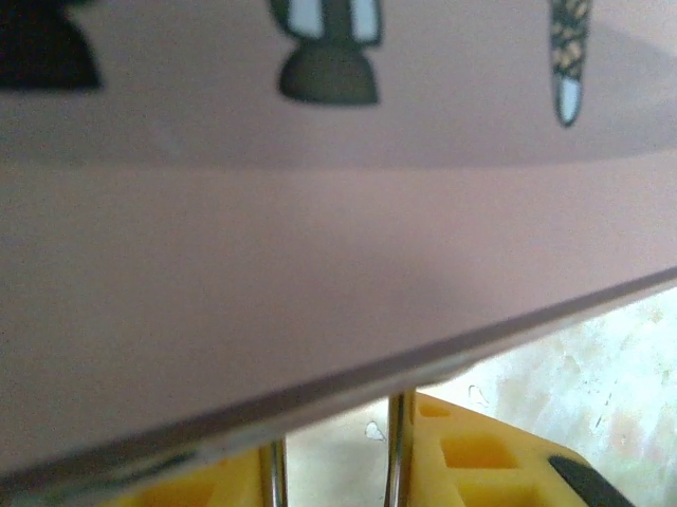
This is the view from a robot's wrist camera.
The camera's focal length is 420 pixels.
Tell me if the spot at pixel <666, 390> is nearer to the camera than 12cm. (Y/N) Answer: N
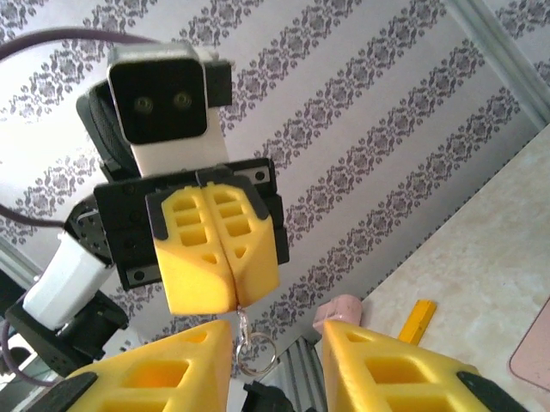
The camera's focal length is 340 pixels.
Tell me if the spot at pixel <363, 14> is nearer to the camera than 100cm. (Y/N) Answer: Y
